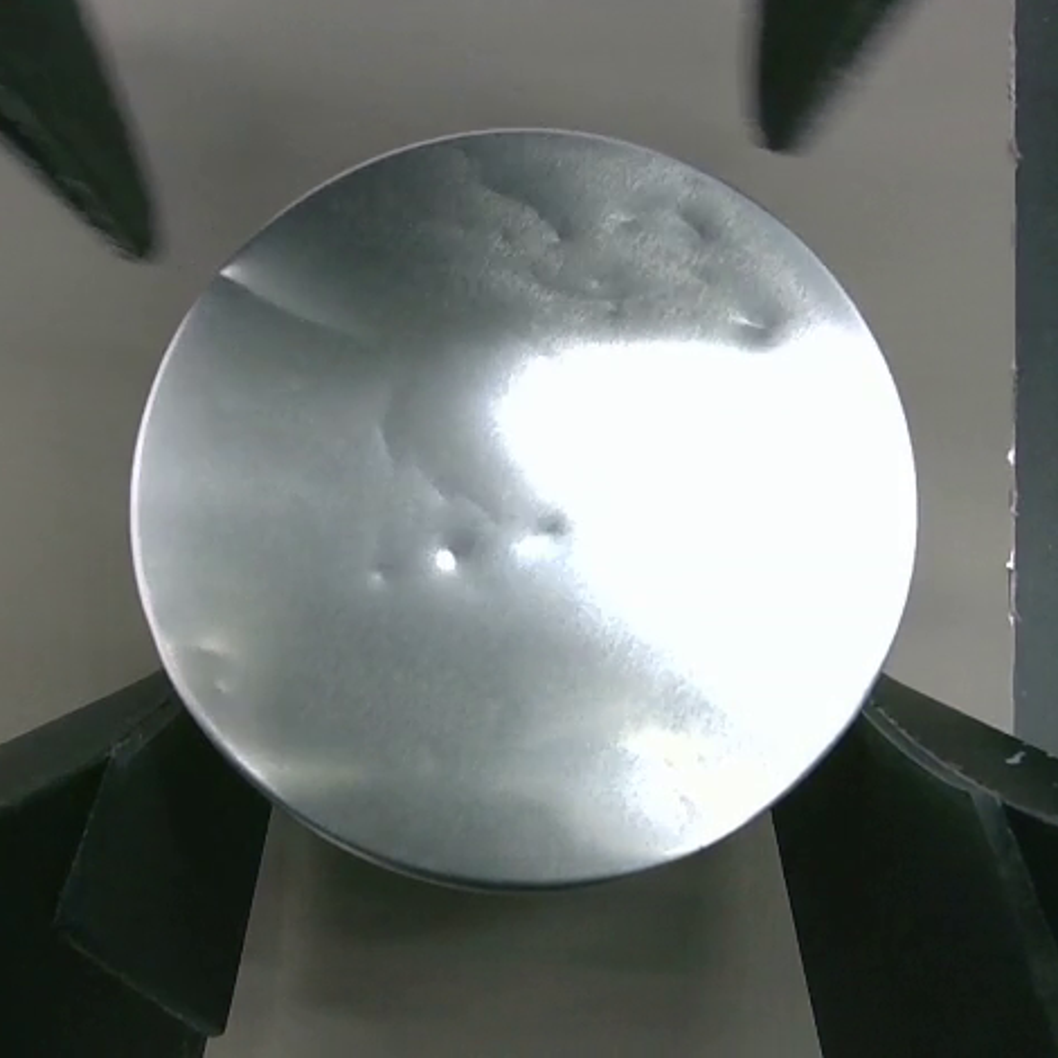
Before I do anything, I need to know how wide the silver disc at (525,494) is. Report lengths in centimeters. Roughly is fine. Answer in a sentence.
My estimate is 8 centimetres.
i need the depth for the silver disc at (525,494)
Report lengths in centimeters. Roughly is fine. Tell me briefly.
9 centimetres.
